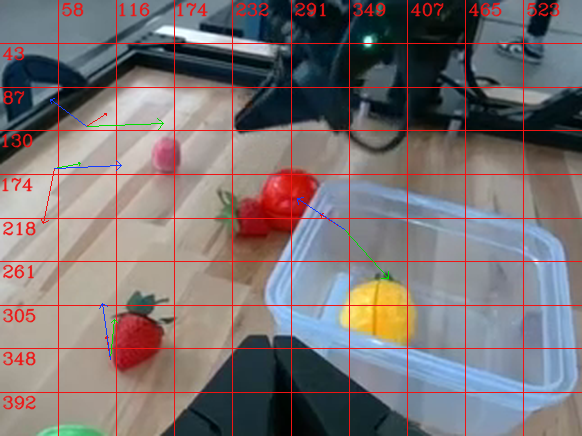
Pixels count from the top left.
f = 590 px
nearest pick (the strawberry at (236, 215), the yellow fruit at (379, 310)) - the yellow fruit
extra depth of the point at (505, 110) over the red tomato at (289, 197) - 0.238 m
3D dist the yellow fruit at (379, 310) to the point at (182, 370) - 0.131 m
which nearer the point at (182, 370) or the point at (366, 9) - the point at (182, 370)
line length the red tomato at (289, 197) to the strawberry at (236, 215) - 0.047 m
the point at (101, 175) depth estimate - 0.542 m
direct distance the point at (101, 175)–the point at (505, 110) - 0.474 m
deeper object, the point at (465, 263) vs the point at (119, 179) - the point at (119, 179)
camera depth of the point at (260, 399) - 0.076 m
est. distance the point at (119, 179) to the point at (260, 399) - 0.494 m
